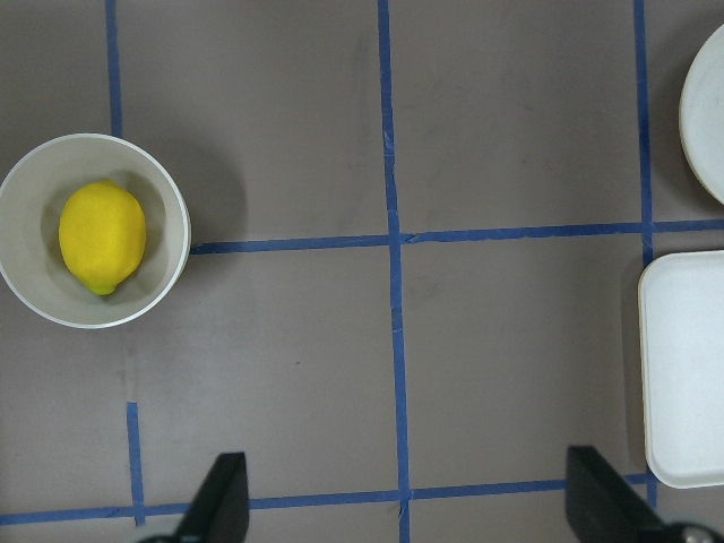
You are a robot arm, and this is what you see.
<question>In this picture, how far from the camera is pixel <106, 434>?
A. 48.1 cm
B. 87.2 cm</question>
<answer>A. 48.1 cm</answer>
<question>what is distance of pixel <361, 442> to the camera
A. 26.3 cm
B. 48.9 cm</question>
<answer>B. 48.9 cm</answer>
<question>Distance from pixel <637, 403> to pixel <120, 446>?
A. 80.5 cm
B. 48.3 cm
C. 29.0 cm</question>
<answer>B. 48.3 cm</answer>
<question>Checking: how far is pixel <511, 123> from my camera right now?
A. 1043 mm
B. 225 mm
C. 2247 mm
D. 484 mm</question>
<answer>D. 484 mm</answer>
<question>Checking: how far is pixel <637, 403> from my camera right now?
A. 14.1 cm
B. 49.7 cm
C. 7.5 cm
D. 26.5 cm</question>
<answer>B. 49.7 cm</answer>
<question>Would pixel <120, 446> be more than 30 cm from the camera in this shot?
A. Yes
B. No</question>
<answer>A. Yes</answer>
